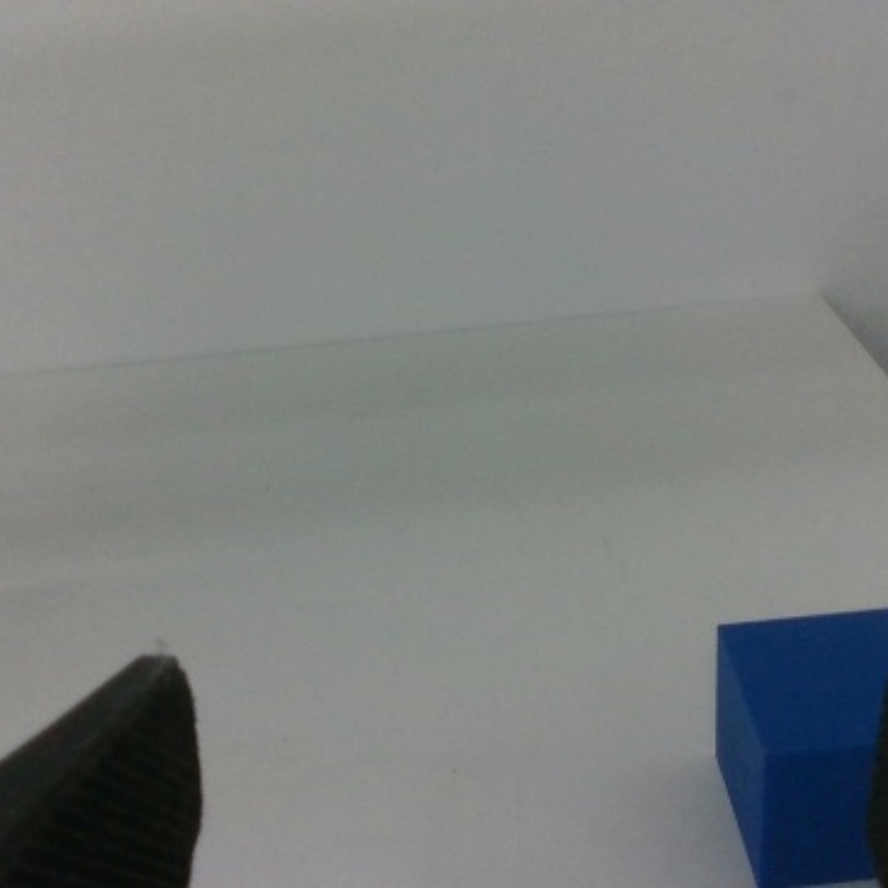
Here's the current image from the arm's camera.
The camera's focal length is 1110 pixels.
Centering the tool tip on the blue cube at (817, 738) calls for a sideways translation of eight centimetres to the right.
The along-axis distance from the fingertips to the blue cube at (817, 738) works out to thirteen centimetres.
